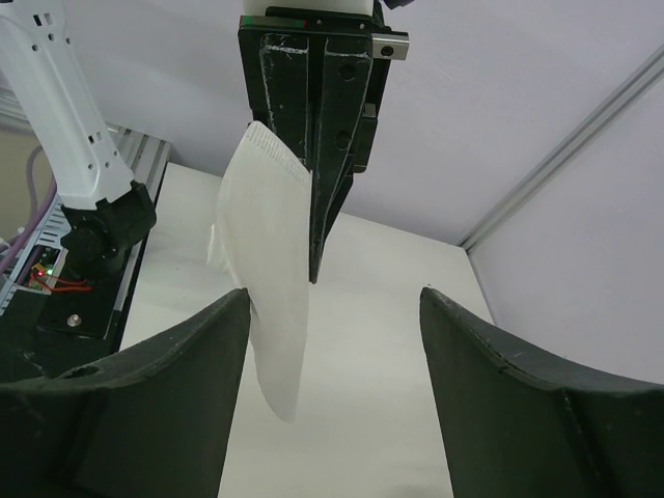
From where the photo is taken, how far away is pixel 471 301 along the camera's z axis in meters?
0.901

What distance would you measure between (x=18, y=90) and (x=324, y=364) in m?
0.483

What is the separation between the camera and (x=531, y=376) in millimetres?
71

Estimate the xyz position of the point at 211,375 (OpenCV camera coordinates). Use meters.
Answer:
(-0.032, 0.032, 0.104)

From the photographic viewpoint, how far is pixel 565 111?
0.780 metres

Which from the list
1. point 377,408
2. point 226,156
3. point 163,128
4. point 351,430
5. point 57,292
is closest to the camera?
point 57,292

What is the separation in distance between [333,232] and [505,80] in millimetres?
423

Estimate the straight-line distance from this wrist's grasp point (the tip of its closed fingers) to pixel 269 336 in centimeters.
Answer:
4.1

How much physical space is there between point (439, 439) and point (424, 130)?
0.552 m

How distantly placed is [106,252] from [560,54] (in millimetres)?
772

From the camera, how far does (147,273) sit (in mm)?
571

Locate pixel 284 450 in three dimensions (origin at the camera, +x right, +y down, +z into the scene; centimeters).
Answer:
(-6.5, 24.9, 50.4)

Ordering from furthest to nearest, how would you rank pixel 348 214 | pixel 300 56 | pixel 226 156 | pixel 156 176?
pixel 348 214 → pixel 226 156 → pixel 156 176 → pixel 300 56

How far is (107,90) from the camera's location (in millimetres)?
680

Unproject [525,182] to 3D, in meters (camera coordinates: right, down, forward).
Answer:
(0.420, -0.154, 0.897)

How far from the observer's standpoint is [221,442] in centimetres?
11.3

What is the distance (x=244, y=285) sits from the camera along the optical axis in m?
0.154

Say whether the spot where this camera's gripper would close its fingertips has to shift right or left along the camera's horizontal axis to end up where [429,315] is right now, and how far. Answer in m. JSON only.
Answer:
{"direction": "right", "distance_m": 0.032}

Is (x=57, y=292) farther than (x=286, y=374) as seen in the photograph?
Yes

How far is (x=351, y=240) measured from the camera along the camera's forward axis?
0.827m

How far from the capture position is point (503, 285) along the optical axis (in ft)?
3.003

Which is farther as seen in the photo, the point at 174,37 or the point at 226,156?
the point at 226,156

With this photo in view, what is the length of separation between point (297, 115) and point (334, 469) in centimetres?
47.3

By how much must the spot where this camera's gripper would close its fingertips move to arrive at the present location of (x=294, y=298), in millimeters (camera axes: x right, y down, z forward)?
(-18, 4, 32)

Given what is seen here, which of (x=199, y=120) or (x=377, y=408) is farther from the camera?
(x=199, y=120)

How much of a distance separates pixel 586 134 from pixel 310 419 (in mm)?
742

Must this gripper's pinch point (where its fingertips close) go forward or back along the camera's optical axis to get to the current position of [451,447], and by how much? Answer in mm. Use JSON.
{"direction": "back", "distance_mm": 40}
